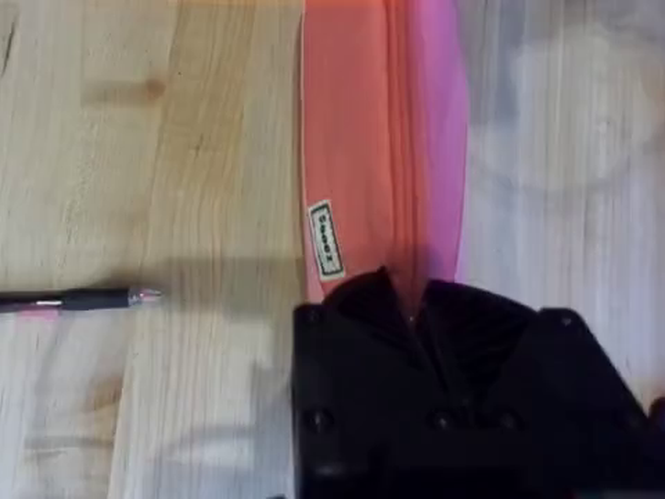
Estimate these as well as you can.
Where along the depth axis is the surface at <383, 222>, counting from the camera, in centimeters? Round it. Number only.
19
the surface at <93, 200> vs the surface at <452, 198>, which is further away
surface at <93, 200>
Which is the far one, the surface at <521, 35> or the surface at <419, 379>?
surface at <521, 35>
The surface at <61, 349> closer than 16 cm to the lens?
No.
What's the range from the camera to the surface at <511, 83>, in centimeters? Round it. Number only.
31
